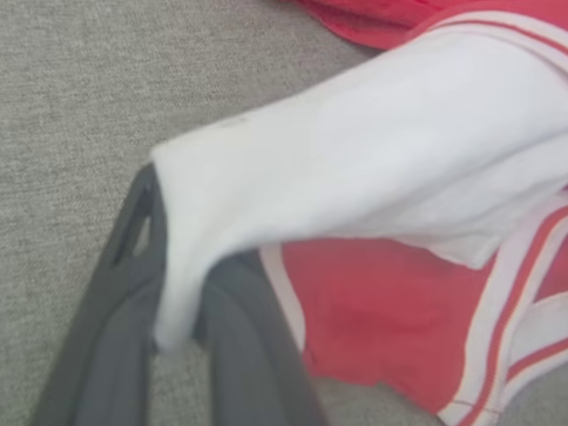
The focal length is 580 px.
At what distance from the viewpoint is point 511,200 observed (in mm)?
145

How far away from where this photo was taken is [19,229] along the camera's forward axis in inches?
6.08

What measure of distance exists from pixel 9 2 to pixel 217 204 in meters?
0.144

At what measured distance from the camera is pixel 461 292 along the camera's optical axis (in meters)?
0.189

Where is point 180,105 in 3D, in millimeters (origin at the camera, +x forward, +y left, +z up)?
(189, 36, 37)

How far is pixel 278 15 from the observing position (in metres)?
0.222

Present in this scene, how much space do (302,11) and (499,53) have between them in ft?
0.376

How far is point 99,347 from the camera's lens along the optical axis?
0.066m

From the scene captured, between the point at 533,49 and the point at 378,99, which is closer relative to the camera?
the point at 378,99

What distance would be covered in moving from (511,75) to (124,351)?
104 millimetres

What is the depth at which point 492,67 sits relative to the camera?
129 millimetres

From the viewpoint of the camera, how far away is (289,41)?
219 mm

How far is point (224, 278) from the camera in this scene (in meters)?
0.078

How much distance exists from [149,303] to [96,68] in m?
0.132

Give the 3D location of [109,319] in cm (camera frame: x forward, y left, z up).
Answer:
(7.0, 2.1, -1.3)

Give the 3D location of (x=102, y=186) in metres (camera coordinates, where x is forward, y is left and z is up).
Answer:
(0.169, 0.055, 0.008)

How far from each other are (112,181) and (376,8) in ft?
0.391

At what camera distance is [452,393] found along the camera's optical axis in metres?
0.189

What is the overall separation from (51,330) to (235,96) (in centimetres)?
9.8
